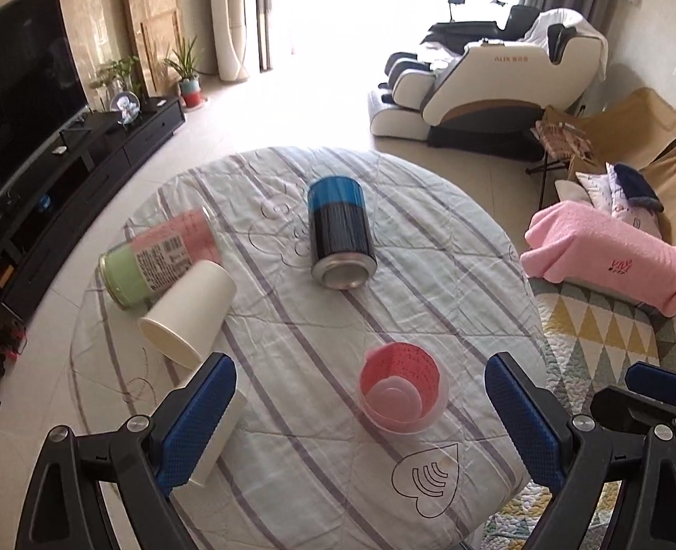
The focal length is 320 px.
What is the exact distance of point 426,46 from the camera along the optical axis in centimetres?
158.4

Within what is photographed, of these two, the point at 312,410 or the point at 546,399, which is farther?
the point at 312,410

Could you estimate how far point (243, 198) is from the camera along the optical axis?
0.406 metres

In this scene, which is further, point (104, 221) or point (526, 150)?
point (526, 150)

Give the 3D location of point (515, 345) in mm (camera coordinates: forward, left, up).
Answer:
(298, -185, -76)

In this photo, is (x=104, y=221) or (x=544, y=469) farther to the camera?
(x=104, y=221)

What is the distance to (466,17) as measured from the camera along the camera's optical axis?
1.475 metres

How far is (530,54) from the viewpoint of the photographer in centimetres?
109.3

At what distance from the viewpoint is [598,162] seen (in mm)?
1171

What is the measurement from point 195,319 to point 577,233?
79.4cm

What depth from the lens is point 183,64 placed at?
5.718 ft

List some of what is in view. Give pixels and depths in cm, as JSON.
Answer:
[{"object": "green-pink can", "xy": [161, 255], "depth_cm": 28.3}, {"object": "round cloth-covered table", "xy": [460, 255], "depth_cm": 36.2}, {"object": "blue-black can", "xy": [342, 234], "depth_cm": 30.1}, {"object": "pink translucent measuring cup", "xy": [401, 389], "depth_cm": 27.3}]

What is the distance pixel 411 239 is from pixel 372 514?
0.294 m

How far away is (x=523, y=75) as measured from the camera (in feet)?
3.908

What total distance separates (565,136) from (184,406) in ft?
6.007

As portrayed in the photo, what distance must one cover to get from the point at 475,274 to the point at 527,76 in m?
1.528

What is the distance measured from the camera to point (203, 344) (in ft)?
0.830

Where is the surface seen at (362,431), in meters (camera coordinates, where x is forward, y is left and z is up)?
(0.253, -0.020, -0.133)
